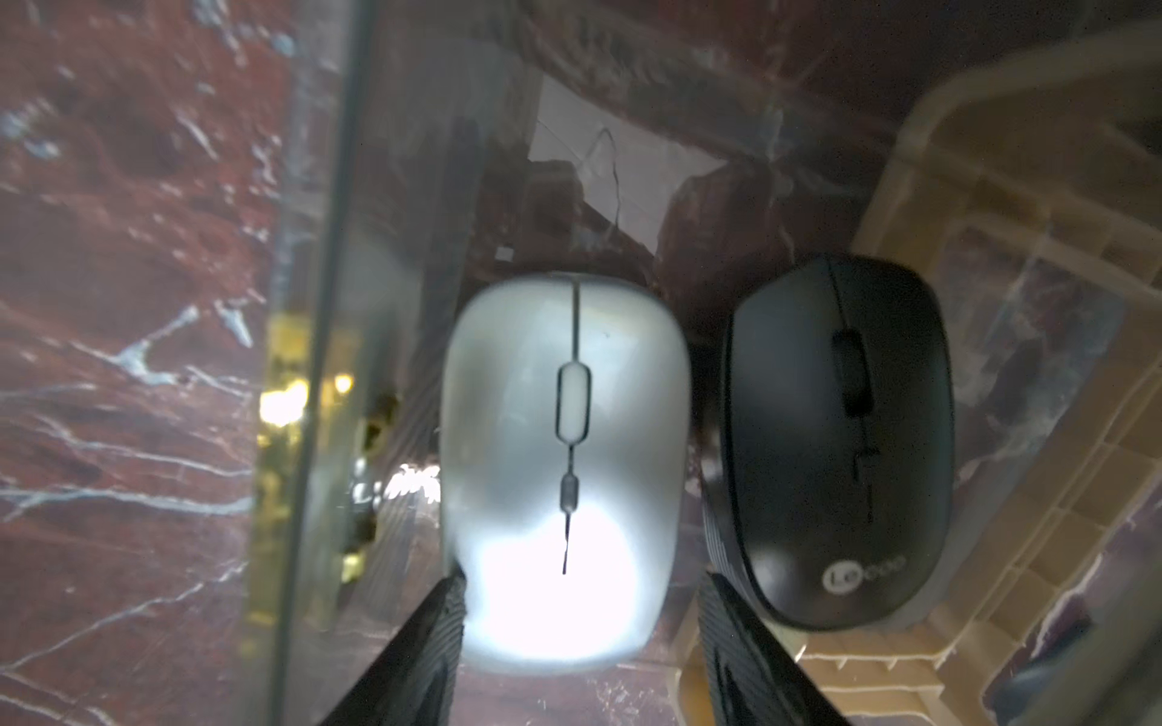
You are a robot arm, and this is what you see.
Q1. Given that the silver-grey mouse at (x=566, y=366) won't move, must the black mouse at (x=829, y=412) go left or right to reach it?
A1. left

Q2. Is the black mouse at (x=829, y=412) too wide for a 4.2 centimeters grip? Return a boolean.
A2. true

